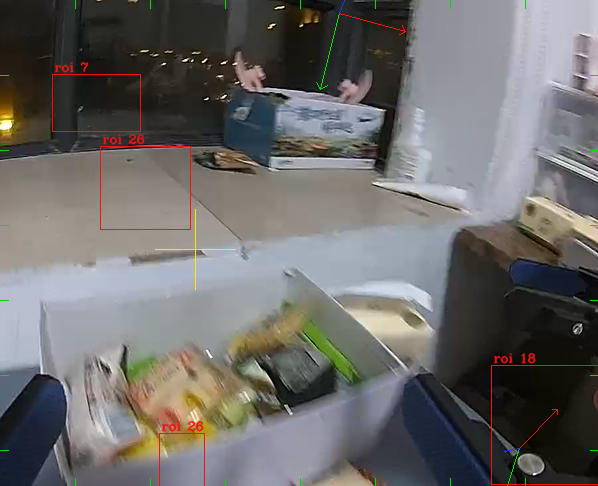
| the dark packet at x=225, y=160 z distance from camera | 77.3 centimetres |
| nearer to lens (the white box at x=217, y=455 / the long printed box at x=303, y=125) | The white box |
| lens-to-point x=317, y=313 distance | 45.0 centimetres |
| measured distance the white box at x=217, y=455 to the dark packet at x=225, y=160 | 61.9 centimetres |
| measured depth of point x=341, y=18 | 103.4 centimetres |
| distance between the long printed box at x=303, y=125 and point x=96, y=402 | 69.8 centimetres |
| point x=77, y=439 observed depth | 25.5 centimetres |
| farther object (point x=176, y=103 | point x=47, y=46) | Point x=176, y=103 |
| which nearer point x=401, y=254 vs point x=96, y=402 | Point x=96, y=402 |
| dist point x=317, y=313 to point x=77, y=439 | 28.1 centimetres |
